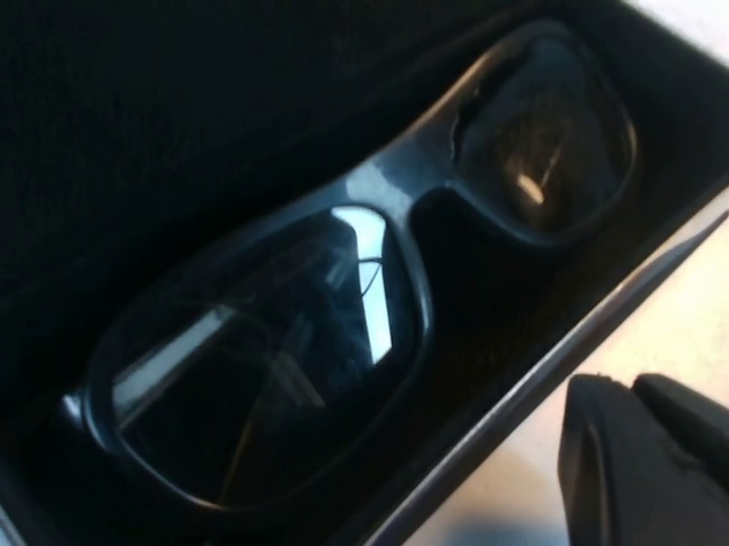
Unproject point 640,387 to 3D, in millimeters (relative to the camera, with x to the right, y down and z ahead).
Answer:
(43, 16, 106)

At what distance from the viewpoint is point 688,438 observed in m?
0.09

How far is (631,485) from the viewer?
0.08 metres

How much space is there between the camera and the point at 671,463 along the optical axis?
8.3cm

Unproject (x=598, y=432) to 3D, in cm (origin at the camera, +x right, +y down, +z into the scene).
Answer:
(3.2, 2.0, 9.2)

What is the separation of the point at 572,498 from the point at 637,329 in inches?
2.45

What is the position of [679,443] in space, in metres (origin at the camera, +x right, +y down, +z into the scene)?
(0.041, 0.021, 0.090)

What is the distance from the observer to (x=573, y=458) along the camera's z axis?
0.11 m

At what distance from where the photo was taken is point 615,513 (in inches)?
2.87

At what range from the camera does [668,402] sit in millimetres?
100

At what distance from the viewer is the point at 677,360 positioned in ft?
0.51

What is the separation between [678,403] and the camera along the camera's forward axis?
99 millimetres

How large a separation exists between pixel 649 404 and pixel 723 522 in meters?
0.03

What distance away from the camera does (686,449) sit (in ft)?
0.29
